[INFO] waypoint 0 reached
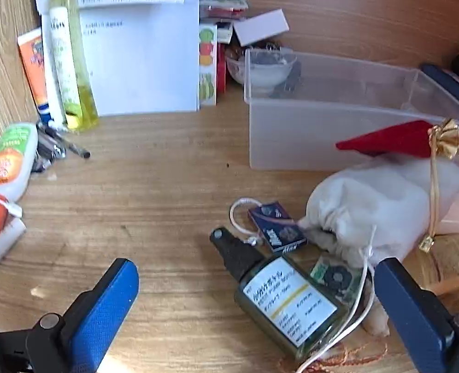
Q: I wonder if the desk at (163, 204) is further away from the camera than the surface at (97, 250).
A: yes
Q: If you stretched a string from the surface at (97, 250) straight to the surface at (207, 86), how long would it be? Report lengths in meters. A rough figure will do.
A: About 0.24 m, straight-line.
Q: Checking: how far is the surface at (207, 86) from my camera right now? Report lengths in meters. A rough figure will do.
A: 0.34 m.
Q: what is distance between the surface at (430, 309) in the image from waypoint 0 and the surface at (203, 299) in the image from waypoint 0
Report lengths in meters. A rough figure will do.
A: Just about 0.14 m.
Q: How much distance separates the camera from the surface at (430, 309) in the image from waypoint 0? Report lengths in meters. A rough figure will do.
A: About 0.06 m from the camera.
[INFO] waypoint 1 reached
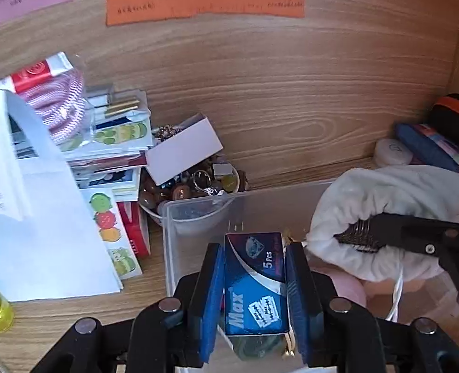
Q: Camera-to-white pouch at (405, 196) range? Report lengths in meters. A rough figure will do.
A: 0.13 m from the camera.
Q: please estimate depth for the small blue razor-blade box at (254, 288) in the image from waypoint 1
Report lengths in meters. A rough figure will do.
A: It's about 0.11 m away.
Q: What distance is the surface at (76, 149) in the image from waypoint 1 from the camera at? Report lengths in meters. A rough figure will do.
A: Maybe 0.19 m.
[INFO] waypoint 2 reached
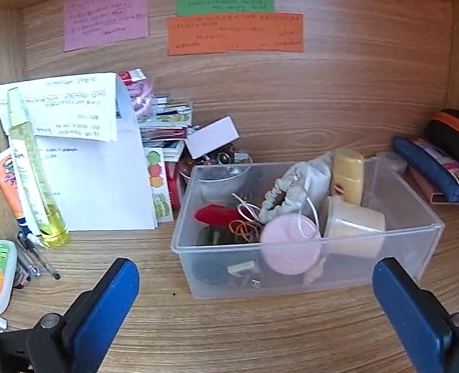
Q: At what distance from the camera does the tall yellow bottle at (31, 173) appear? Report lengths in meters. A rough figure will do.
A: Its depth is about 0.29 m.
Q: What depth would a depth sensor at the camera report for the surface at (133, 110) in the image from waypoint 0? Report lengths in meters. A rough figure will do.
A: It's roughly 0.35 m from the lens.
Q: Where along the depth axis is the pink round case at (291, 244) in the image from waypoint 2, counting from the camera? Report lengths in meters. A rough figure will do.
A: About 0.22 m from the camera.
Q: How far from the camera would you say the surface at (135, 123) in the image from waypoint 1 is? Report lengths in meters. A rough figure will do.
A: The surface at (135, 123) in the image from waypoint 1 sits about 0.22 m away.
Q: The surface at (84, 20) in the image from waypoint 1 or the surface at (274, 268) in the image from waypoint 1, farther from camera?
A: The surface at (84, 20) in the image from waypoint 1, by depth.
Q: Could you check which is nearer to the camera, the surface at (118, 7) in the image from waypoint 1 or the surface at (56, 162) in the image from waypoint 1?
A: The surface at (56, 162) in the image from waypoint 1 is closest.
